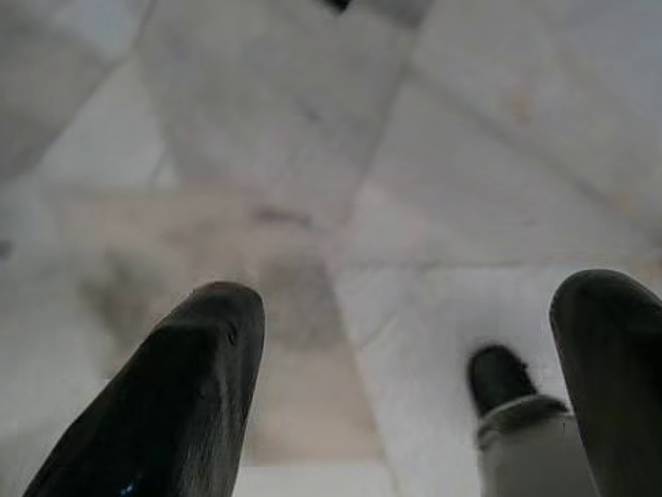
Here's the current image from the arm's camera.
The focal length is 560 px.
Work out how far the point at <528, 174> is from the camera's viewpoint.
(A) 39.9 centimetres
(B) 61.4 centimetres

(B)

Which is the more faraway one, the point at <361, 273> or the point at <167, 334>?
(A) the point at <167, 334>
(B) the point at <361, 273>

(B)

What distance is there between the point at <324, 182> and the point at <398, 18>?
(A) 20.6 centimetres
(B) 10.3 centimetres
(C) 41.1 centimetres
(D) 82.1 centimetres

(A)

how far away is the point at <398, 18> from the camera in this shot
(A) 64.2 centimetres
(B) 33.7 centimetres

(A)

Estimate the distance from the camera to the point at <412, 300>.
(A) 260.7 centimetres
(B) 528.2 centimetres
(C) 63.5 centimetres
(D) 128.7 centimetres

(C)

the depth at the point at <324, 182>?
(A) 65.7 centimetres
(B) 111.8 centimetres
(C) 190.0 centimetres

(A)

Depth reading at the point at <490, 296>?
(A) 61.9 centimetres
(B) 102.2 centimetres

(A)

